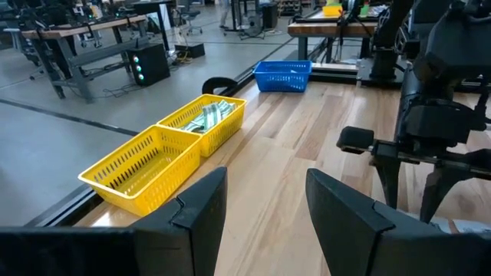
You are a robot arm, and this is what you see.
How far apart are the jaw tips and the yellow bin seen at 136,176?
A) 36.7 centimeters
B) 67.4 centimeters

A

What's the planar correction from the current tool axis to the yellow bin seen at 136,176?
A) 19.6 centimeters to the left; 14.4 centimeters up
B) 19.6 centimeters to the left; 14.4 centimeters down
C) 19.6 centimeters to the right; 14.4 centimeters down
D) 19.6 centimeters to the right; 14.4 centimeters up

B

